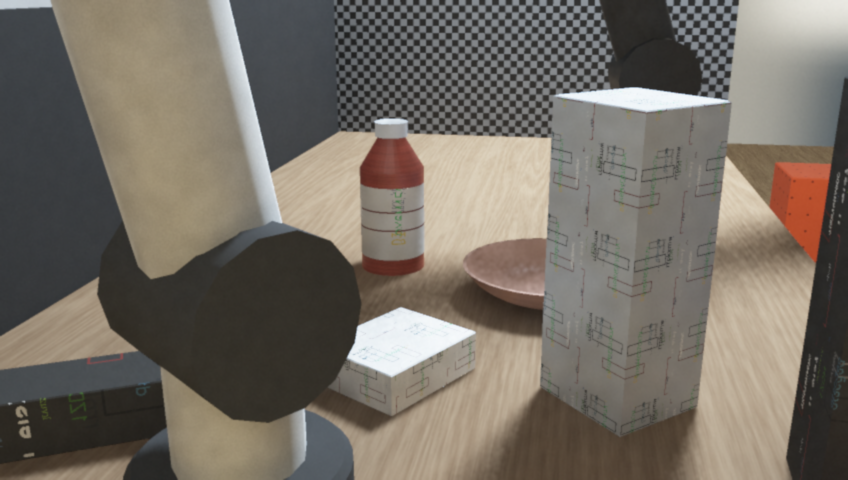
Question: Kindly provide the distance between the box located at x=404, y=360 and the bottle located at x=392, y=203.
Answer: Approximately 239 millimetres

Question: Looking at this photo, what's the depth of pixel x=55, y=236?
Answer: Approximately 682 millimetres

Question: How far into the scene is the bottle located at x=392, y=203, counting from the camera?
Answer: Approximately 725 millimetres

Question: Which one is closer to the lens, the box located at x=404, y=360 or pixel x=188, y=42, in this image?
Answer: Pixel x=188, y=42

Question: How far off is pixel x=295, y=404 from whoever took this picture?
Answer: Approximately 356 millimetres

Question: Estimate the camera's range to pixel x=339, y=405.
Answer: Approximately 516 millimetres

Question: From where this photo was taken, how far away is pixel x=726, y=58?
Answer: Approximately 1319 millimetres

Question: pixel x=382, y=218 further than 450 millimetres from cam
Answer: Yes

